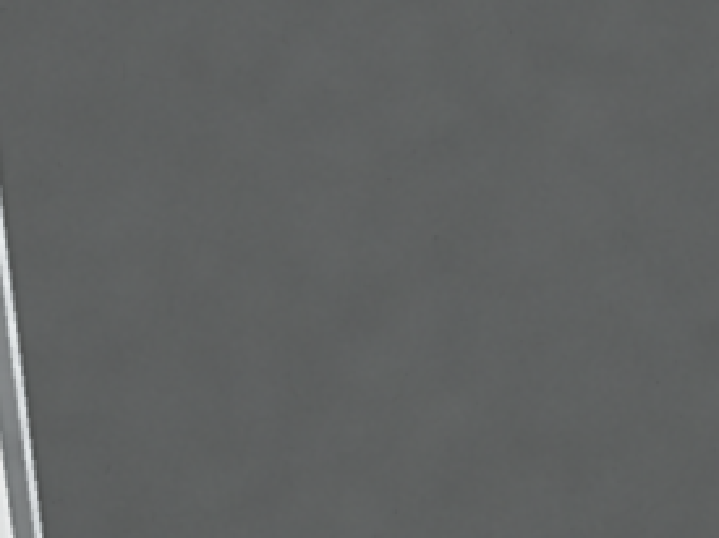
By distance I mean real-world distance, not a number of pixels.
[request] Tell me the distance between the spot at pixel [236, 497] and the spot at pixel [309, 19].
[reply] Roughly 13.5 centimeters
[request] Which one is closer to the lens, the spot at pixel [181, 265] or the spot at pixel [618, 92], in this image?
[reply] The spot at pixel [181, 265]
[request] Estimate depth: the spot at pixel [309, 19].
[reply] Roughly 34.9 centimeters
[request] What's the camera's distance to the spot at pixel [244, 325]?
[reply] Roughly 38.3 centimeters
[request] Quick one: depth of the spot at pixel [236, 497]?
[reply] Roughly 41.2 centimeters
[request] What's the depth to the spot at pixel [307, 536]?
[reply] Roughly 43.9 centimeters
